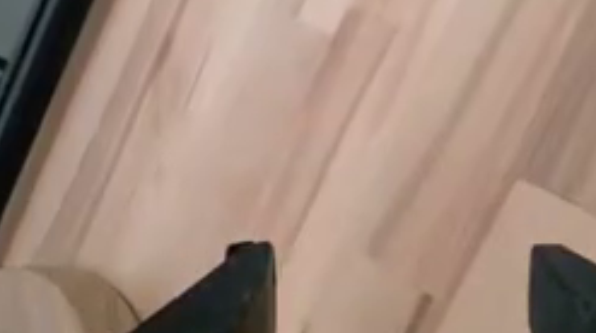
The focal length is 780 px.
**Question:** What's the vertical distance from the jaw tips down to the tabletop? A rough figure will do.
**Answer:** 157 mm

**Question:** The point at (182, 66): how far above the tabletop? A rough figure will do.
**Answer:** 0 mm

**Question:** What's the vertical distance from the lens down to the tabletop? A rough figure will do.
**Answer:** 255 mm

